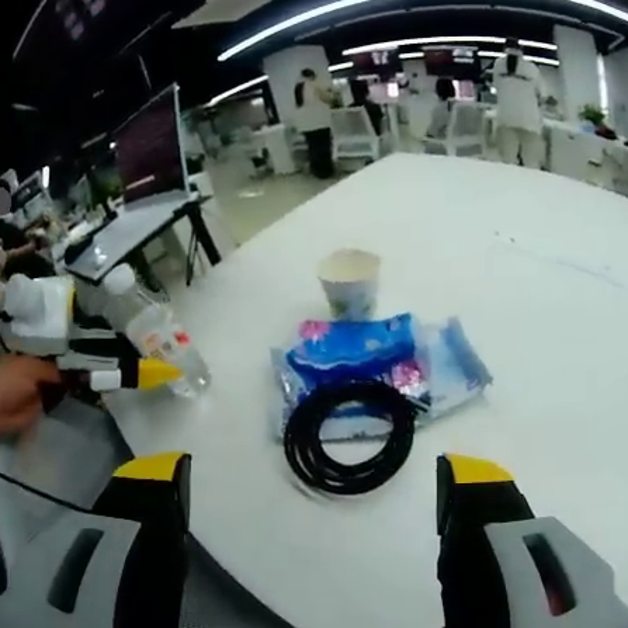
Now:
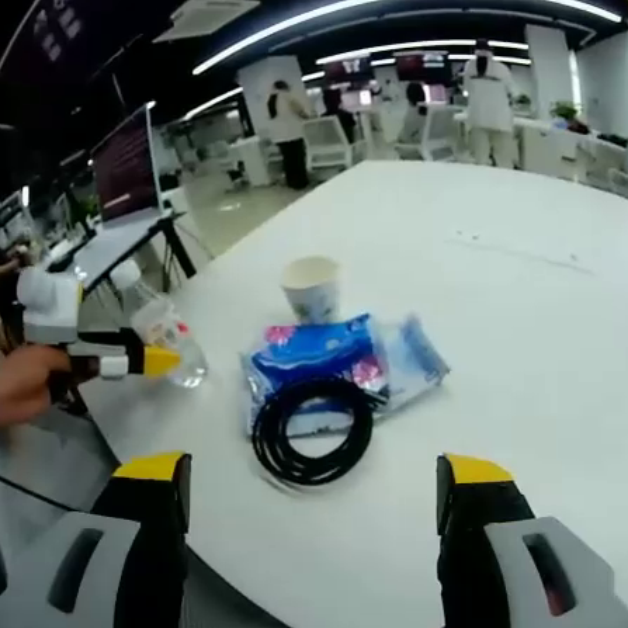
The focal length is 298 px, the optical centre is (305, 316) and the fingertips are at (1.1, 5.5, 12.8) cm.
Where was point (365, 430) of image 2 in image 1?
[405, 438]
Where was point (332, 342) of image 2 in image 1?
[372, 342]
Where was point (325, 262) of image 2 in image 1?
[366, 255]
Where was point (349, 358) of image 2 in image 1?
[389, 361]
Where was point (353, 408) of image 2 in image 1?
[392, 414]
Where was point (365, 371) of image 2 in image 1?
[406, 375]
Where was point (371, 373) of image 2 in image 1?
[412, 377]
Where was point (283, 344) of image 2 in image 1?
[318, 342]
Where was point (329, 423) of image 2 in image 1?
[366, 429]
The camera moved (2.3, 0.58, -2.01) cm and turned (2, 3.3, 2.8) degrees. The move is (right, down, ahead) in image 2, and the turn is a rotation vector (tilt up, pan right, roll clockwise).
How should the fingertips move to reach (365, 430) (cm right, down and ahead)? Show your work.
Match in image 1: (405, 438)
Lens distortion: too large to triangulate
Depth ≈ 24.0 cm
Right of the camera ≈ 5.1 cm
Down from the camera ≈ 9.8 cm
From the fingertips = (right, down, depth) - fingertips = (5.1, 9.8, 24.0) - (1.1, 5.5, 12.8) = (4.0, 4.3, 11.2) cm
Is that point where the fingertips would close? no
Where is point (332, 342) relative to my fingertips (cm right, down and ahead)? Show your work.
Match in image 1: (372, 342)
Lens distortion: small
With the camera's turn undone = (372, 342) rotated by (-2, -3.3, -2.8) degrees = (356, 349)
Parallax in x = 356 - 332 = 24 px
Pixels from centre = 356 - 305 = 51 px
Depth = (focal length × move right - pixels from centre × move ahead) / parallax = (298 × 2.3 - 51 × (-2.01)) / 24 = (685.4 - (-102.51)) / 24 = 787.91 / 24 = 32.8 cm
Right of the camera = (x - centre x) × depth / focal length = (332 - 305) × 32.8 / 298 = 3.0 cm
Down from the camera = (y - centre y) × depth / focal length = (342 - 316) × 32.8 / 298 = 2.9 cm
From the fingertips = (right, down, depth) - fingertips = (3.0, 2.9, 32.8) - (1.1, 5.5, 12.8) = (1.9, -2.6, 20.0) cm
Is that point where the fingertips would close? no
